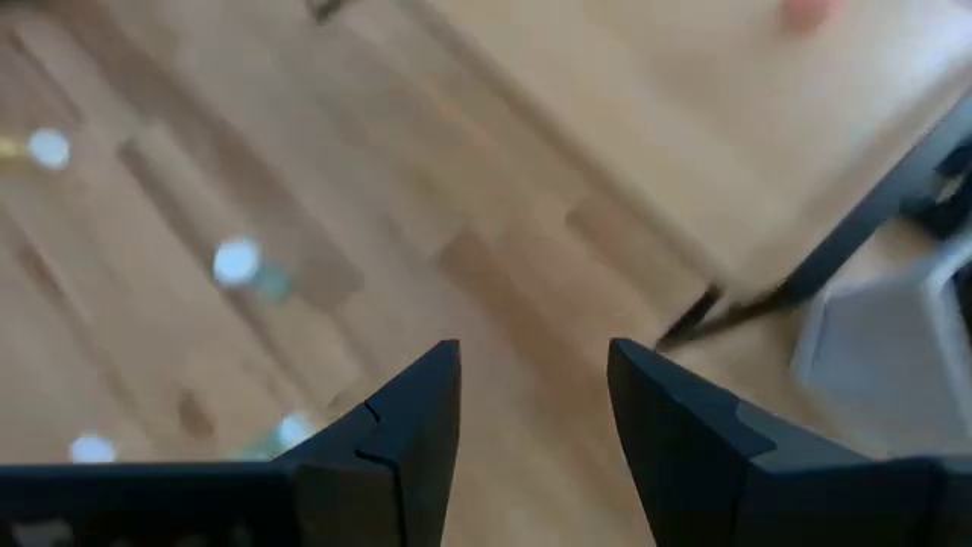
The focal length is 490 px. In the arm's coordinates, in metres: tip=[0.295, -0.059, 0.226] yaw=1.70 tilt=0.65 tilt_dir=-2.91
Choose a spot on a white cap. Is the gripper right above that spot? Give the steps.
White cap: at (237, 252)
Where the gripper would land: (537, 402)
Gap right in the image ≈ -0.225 m
Gap up in the image ≈ 0.108 m
Image right, in the arm's axes = (cos(yaw), sin(yaw)) = (cos(1.70), sin(1.70)) = (-0.129, 0.992)
Image up, in the arm's axes = (-sin(yaw), cos(yaw)) = (-0.992, -0.129)
Move = gap right * image right + gap up * image up = -0.225 * (-0.129, 0.992) + 0.108 * (-0.992, -0.129) = (-0.078, -0.237) m
Target = tip + move = (0.295, -0.059) + (-0.078, -0.237) = (0.217, -0.296) m
Distance to move = sqrt((-0.078)^2 + (-0.237)^2) = 0.250 m
Lined up (within 0.02 m)? 0.250 >= 0.02, so no
